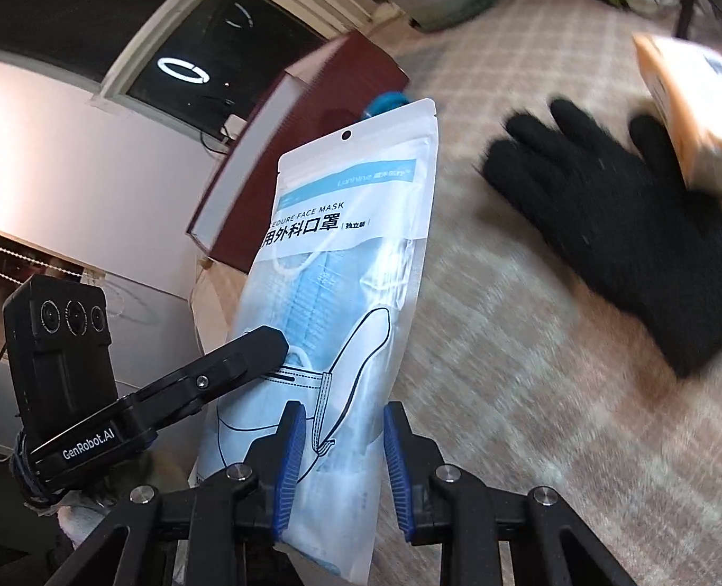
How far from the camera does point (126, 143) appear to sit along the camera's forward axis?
0.441 m

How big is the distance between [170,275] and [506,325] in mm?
630

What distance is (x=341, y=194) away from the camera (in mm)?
170

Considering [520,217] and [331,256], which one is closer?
[331,256]

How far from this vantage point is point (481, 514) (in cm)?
5.7

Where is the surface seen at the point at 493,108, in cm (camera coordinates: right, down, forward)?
(12.1, -17.0, 24.7)

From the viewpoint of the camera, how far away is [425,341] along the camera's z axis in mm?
218

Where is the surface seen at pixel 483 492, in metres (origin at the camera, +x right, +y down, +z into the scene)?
(0.031, 0.048, 0.065)

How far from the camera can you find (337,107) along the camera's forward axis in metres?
0.311

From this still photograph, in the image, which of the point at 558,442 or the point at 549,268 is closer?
the point at 558,442

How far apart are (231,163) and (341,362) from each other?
1.351 feet

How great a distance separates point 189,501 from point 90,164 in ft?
2.113

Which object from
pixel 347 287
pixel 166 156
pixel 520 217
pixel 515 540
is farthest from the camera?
pixel 166 156

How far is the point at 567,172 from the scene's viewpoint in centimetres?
16.7

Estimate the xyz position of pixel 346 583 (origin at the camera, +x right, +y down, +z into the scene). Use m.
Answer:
(-0.007, 0.218, 0.174)

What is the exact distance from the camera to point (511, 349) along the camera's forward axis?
0.176 metres

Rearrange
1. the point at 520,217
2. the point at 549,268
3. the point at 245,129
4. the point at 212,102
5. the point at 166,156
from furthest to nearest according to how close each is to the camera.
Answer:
the point at 212,102, the point at 166,156, the point at 245,129, the point at 520,217, the point at 549,268

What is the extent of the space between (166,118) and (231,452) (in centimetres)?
62.7

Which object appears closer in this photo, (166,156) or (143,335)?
(166,156)

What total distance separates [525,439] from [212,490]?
0.156 m

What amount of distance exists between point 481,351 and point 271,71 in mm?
720

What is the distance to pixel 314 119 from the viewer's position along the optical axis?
30.1 centimetres

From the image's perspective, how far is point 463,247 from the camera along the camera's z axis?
0.736 ft
